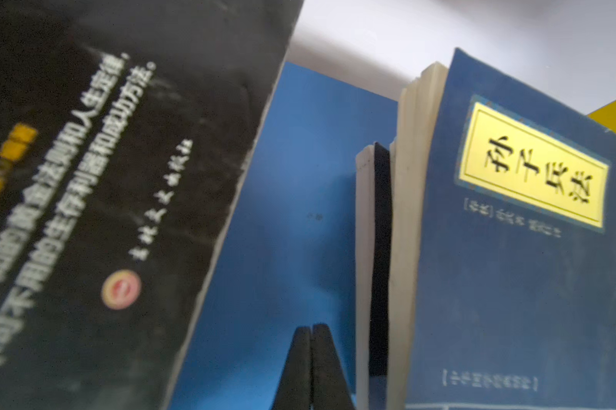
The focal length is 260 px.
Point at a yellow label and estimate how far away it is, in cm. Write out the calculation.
Position in the image: (515, 161)
Edge pixels: (524, 202), (549, 136)
Size in pixels = sqrt((549 - 524)^2 + (202 - 136)^2) = 71 px
Actual size: about 3.4 cm
Distance = focal length * actual size / size in pixels = 260 * 3.4 / 71 = 12.5 cm
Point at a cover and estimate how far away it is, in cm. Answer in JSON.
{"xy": [544, 324], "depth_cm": 11.0}
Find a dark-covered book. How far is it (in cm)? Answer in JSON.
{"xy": [107, 73], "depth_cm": 6.0}
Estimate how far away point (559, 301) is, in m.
0.115
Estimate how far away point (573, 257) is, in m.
0.121
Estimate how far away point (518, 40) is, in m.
0.299
